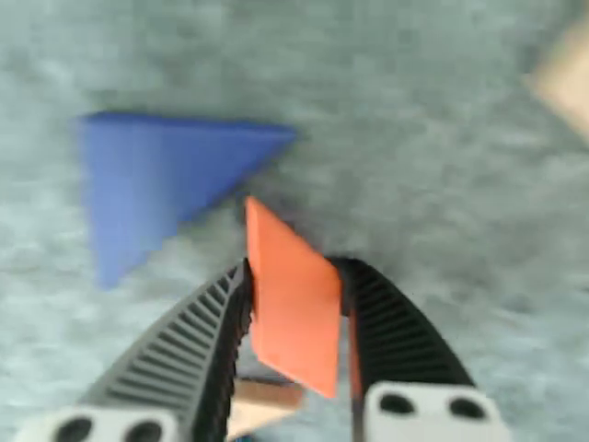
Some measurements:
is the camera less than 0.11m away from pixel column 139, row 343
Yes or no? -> yes
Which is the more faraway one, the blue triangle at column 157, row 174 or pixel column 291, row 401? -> pixel column 291, row 401
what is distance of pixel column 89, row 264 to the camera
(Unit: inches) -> 4.5in
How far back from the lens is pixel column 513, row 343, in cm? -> 13.2cm
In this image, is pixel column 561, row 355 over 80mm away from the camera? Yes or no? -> yes
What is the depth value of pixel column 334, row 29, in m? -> 0.090m
